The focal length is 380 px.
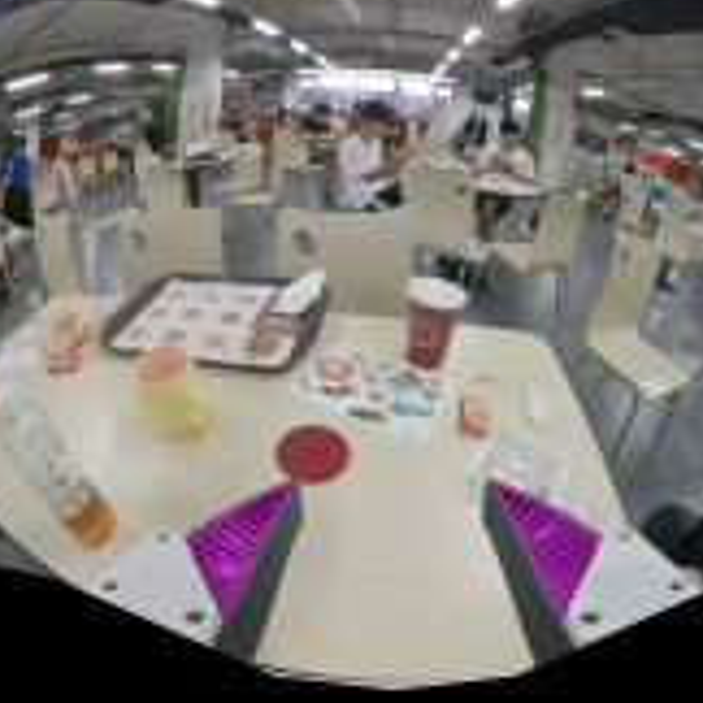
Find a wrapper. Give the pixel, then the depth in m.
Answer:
(518,462), 0.436 m

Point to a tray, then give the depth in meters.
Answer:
[214,318], 0.683 meters

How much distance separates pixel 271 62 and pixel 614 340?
26.780ft

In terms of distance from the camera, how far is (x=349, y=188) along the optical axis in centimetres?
254.2

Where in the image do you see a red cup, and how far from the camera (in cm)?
[436, 318], 53.7 cm

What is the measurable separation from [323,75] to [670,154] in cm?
731.6

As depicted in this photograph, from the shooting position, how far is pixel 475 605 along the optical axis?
291mm

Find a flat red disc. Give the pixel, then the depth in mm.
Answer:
(314, 453), 454 mm

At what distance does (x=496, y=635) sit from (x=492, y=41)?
7.991 metres

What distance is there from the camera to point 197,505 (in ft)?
1.242

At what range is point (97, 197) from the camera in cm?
523.4

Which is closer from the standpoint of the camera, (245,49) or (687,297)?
(687,297)

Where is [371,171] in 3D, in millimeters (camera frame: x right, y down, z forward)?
(110, -1244, 2419)

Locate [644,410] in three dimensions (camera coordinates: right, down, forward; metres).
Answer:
(1.604, 0.337, 1.620)

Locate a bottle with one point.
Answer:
[54, 466]

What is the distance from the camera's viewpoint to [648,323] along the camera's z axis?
2.416 m

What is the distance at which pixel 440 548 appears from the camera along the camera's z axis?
0.349 meters

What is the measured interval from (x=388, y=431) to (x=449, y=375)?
0.160 metres

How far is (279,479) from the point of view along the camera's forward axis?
0.419 meters

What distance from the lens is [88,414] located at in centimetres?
47.1

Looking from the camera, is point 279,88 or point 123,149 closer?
point 123,149

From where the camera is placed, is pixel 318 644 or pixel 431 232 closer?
pixel 318 644

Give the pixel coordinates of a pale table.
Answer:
(388,601)
